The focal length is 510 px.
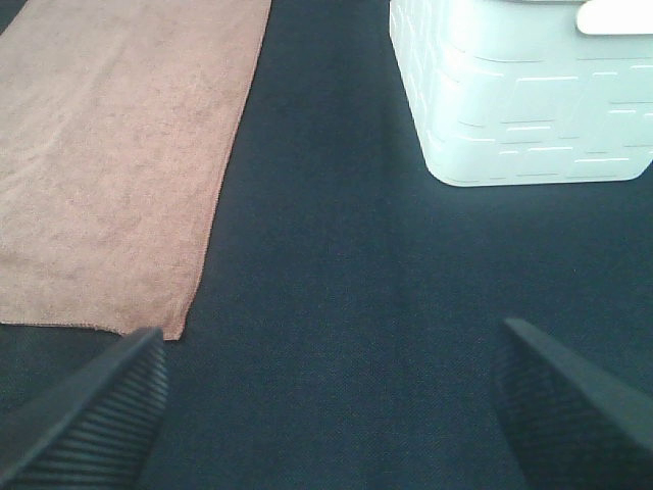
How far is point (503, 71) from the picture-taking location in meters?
0.387

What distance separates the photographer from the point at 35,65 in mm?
580

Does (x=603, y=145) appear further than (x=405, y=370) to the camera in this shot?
Yes

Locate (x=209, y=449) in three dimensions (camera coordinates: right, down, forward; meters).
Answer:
(-0.075, 0.142, 0.329)

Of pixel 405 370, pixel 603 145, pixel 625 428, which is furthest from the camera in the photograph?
pixel 603 145

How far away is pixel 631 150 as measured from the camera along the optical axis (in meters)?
0.460

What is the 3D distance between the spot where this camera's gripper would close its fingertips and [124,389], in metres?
0.045

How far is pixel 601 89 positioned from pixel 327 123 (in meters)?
0.252

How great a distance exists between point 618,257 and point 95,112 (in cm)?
51.6

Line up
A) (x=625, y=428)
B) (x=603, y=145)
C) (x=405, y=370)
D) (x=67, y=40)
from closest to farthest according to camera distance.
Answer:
(x=625, y=428)
(x=405, y=370)
(x=603, y=145)
(x=67, y=40)

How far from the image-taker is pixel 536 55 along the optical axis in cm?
37.6

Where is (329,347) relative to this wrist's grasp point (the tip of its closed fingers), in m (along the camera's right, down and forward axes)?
(0.002, 0.057, 0.254)

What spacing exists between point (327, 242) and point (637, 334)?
24.8 cm

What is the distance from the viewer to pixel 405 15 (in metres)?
0.543

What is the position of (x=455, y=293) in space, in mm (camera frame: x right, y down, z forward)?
(103, 53, 407)

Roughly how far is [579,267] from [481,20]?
0.216 meters

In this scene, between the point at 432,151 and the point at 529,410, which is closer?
the point at 529,410

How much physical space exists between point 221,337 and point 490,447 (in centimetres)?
19.8

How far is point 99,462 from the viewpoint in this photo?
0.285 feet

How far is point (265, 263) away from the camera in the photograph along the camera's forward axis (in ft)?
1.379

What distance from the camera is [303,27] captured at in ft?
2.130

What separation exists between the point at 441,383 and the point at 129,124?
39.1cm

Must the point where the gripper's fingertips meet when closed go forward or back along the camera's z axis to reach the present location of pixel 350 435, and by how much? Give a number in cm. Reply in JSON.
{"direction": "forward", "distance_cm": 21.6}

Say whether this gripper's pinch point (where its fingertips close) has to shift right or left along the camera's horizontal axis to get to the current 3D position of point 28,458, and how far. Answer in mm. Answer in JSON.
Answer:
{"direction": "left", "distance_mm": 39}

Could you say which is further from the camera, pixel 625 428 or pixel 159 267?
pixel 159 267

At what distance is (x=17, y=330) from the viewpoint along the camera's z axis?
14.83 inches

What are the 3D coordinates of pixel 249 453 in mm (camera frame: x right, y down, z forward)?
(-49, 144, 328)
